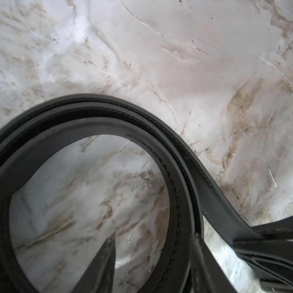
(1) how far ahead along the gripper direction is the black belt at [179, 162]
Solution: About 1.1 in, forward only.
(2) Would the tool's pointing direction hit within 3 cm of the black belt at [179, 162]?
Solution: no
